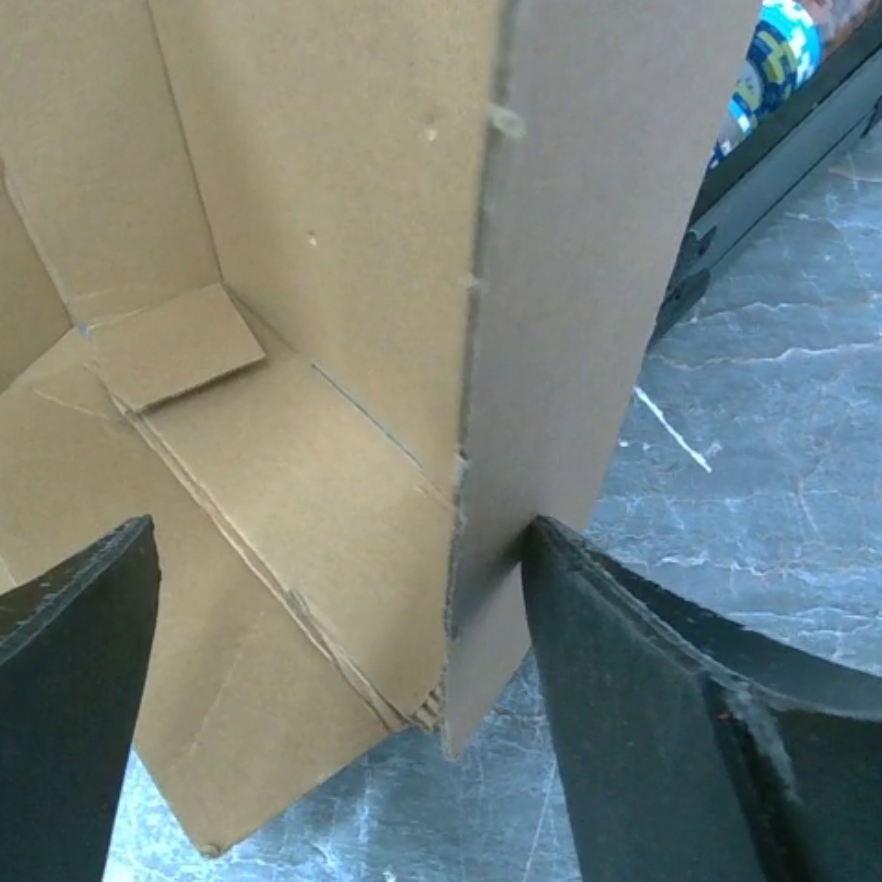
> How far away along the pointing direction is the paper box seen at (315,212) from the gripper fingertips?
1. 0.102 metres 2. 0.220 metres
1
